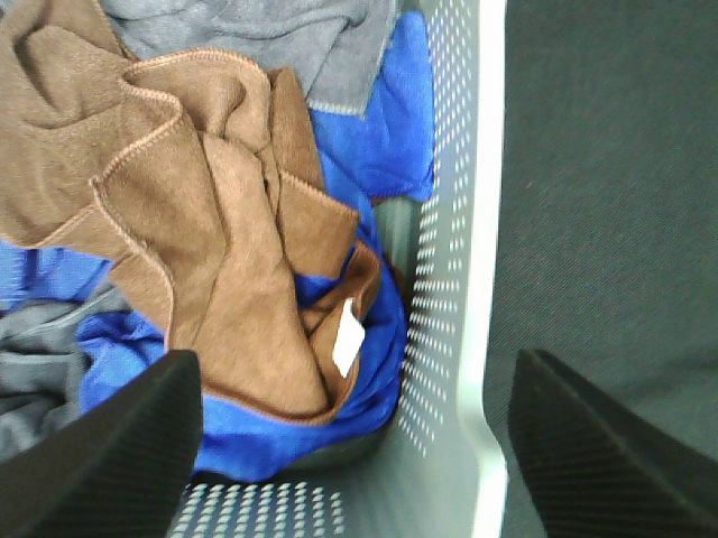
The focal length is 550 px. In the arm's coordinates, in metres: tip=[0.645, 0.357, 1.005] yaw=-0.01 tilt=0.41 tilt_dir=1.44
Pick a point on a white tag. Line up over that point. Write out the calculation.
White tag: at (350, 335)
Spot straight below the gripper: (332, 315)
Gap right in the picture ≈ 0.009 m
Gap up in the picture ≈ -0.009 m
Picture right, in the arm's axes = (cos(yaw), sin(yaw)) = (cos(-0.01), sin(-0.01)) = (1.000, -0.010)
Picture up, in the arm's axes = (-sin(yaw), cos(yaw)) = (0.010, 1.000)
Move = gap right × picture right + gap up × picture up = 0.009 × (1.000, -0.010) + (-0.009) × (0.010, 1.000) = (0.009, -0.009) m
Target = tip + move = (0.645, 0.357) + (0.009, -0.009) = (0.654, 0.348) m
Length of the move = √(0.009² + (-0.009)²) = 0.013 m
Lined up before moving (within 0.02 m)? 0.013 < 0.02, so yes
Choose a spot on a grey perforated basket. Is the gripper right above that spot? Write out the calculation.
Grey perforated basket: at (432, 482)
Spot straight below the gripper: (332, 315)
Gap right in the picture ≈ 0.046 m
Gap up in the picture ≈ -0.072 m
Picture right, in the arm's axes = (cos(yaw), sin(yaw)) = (cos(-0.01), sin(-0.01)) = (1.000, -0.010)
Picture up, in the arm's axes = (-sin(yaw), cos(yaw)) = (0.010, 1.000)
Move = gap right × picture right + gap up × picture up = 0.046 × (1.000, -0.010) + (-0.072) × (0.010, 1.000) = (0.045, -0.072) m
Target = tip + move = (0.645, 0.357) + (0.045, -0.072) = (0.690, 0.285) m
Length of the move = √(0.045² + (-0.072)²) = 0.085 m
Lined up (within 0.02 m)? 0.085 ≥ 0.02, so no
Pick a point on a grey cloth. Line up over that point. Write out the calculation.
Grey cloth: at (43, 364)
Spot straight below the gripper: (332, 315)
Gap right in the picture ≈ -0.160 m
Gap up in the picture ≈ -0.030 m
Picture right, in the arm's axes = (cos(yaw), sin(yaw)) = (cos(-0.01), sin(-0.01)) = (1.000, -0.010)
Picture up, in the arm's axes = (-sin(yaw), cos(yaw)) = (0.010, 1.000)
Move = gap right × picture right + gap up × picture up = -0.160 × (1.000, -0.010) + (-0.030) × (0.010, 1.000) = (-0.160, -0.028) m
Target = tip + move = (0.645, 0.357) + (-0.160, -0.028) = (0.485, 0.329) m
Length of the move = √((-0.160)² + (-0.028)²) = 0.162 m
Lined up before moving (within 0.02 m)? 0.162 ≥ 0.02, so no
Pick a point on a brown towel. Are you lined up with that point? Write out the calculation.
Brown towel: at (171, 167)
Spot straight below the gripper: (332, 315)
Gap right in the picture ≈ -0.077 m
Gap up in the picture ≈ 0.072 m
Picture right, in the arm's axes = (cos(yaw), sin(yaw)) = (cos(-0.01), sin(-0.01)) = (1.000, -0.010)
Picture up, in the arm's axes = (-sin(yaw), cos(yaw)) = (0.010, 1.000)
Move = gap right × picture right + gap up × picture up = -0.077 × (1.000, -0.010) + 0.072 × (0.010, 1.000) = (-0.076, 0.073) m
Target = tip + move = (0.645, 0.357) + (-0.076, 0.073) = (0.569, 0.430) m
Length of the move = √((-0.076)² + 0.073²) = 0.105 m
Lined up (within 0.02 m)? 0.105 ≥ 0.02, so no
